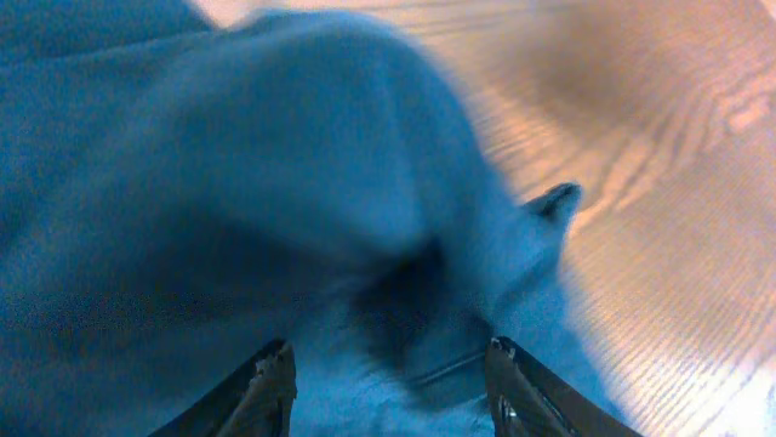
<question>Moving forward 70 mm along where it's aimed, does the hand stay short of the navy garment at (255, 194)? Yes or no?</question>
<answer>yes</answer>
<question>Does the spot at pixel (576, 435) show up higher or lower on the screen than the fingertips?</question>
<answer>lower</answer>
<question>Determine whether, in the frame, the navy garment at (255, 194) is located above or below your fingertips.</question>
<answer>above</answer>
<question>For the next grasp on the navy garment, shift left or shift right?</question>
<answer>left</answer>
